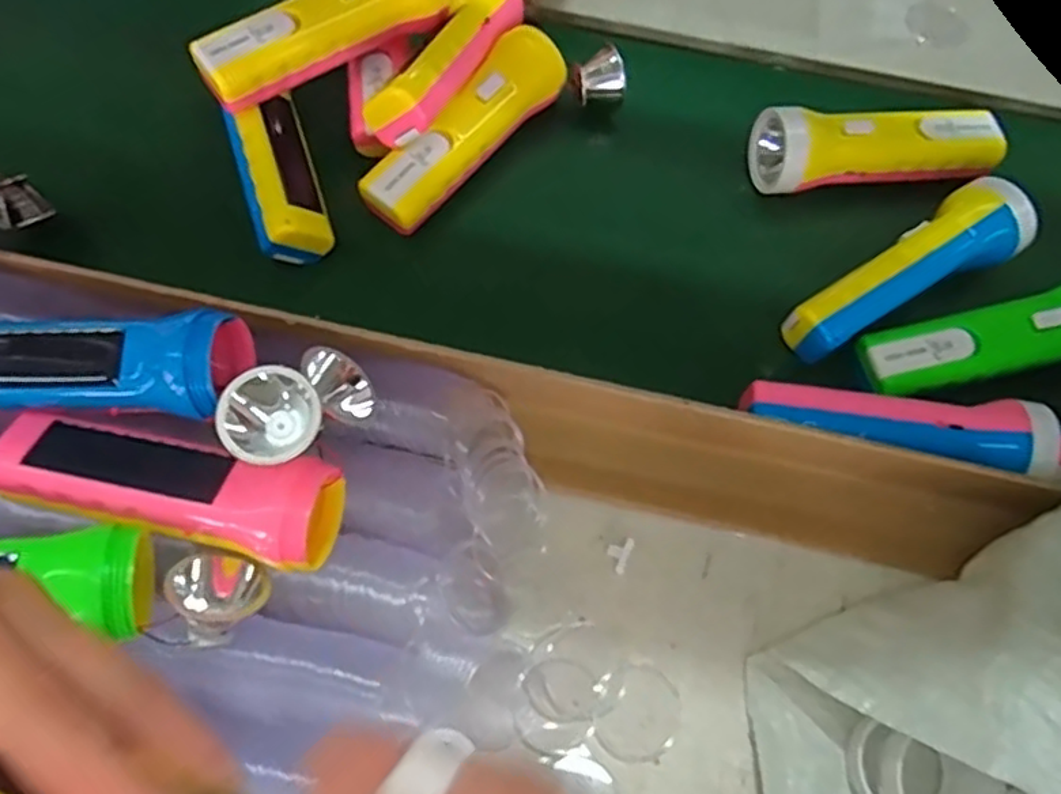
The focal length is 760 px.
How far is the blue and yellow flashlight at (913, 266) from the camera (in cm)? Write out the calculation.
Endpoints: (780, 331), (1031, 200)
Physical span ≈ 17.2 cm
Span in the image = √((1031 − 780)² + (331 − 200)²) = 283 px
Distance = focal length × physical span ÷ span in the image = 760 × 17.2 ÷ 283 = 46.2 cm
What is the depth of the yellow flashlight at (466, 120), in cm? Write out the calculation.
Endpoints: (554, 42), (378, 217)
Physical span ≈ 16.0 cm
Span in the image = √((554 − 378)² + (217 − 42)²) = 248 px
Distance = focal length × physical span ÷ span in the image = 760 × 16.0 ÷ 248 = 49.0 cm
